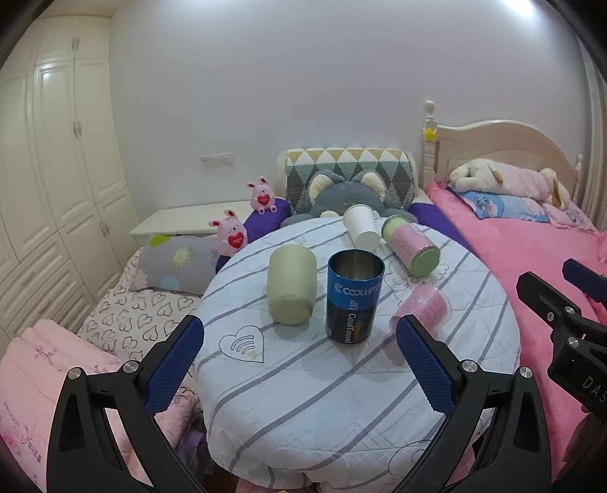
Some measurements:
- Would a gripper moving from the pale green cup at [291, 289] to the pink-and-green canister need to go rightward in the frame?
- yes
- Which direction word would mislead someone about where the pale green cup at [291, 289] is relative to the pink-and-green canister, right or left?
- right
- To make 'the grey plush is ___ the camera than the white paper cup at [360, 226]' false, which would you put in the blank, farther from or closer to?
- closer to
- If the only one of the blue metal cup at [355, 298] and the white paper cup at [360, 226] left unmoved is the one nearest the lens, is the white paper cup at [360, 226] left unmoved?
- no
